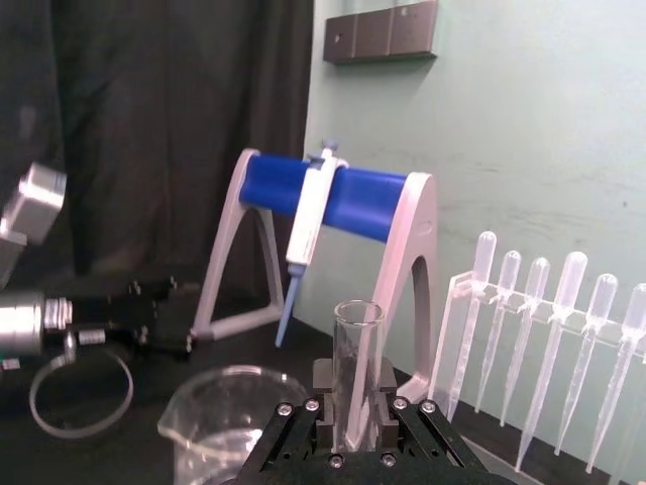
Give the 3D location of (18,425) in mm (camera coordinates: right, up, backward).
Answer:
(-298, -179, -387)

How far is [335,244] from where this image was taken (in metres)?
0.981

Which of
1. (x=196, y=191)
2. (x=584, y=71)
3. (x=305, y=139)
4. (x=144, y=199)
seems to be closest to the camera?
(x=584, y=71)

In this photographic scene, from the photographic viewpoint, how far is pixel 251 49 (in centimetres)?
85.7

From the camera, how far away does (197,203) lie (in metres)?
0.881

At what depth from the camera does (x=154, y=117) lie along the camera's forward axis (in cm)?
77.8

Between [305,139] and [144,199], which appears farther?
[305,139]

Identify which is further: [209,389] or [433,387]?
[433,387]

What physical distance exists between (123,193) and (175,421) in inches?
25.22

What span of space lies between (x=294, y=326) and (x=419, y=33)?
0.576m

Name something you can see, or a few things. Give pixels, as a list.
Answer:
- clear tube (355, 368)

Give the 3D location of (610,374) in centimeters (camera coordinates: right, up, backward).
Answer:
(46.3, -21.1, -63.4)

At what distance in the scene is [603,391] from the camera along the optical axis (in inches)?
25.31

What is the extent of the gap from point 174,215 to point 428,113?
57.1 cm

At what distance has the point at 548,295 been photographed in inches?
26.59

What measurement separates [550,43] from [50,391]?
84.1 cm

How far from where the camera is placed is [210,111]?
841 millimetres

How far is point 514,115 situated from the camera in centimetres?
67.3
